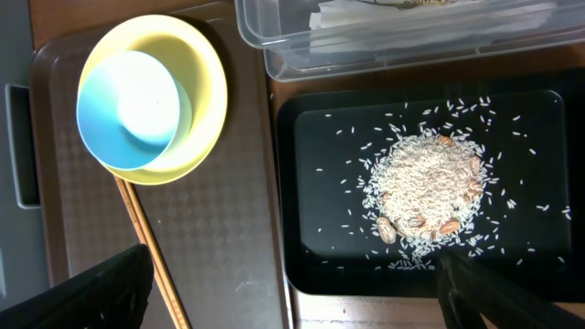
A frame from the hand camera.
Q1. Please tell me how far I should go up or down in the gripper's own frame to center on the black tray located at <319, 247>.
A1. 5.5 inches down

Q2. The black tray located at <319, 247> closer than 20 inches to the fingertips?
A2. yes

